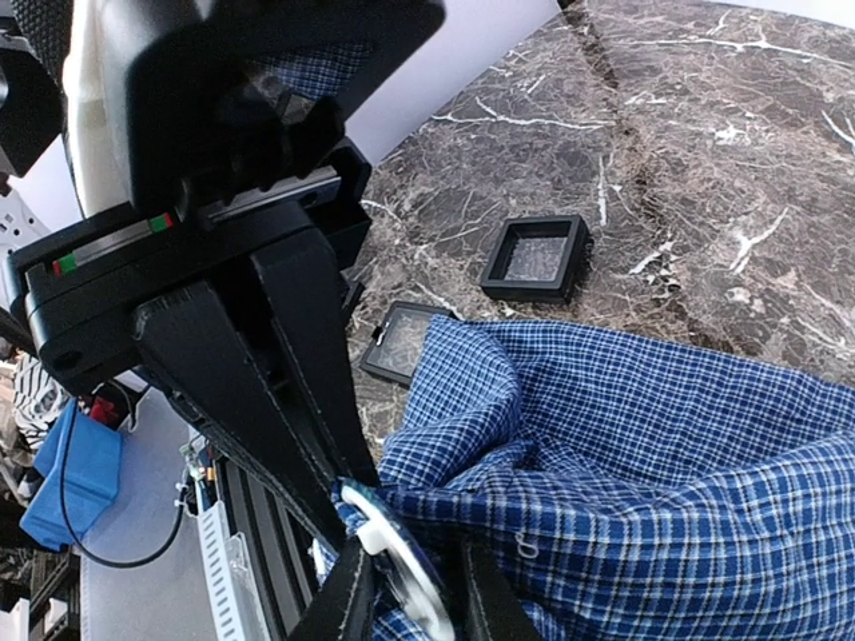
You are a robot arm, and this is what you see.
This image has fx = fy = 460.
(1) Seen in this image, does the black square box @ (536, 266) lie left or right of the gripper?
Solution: right
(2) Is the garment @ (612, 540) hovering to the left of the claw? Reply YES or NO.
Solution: NO
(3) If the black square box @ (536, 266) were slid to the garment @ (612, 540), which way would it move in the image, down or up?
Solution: down
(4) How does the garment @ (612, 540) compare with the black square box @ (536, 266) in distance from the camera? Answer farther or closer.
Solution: closer
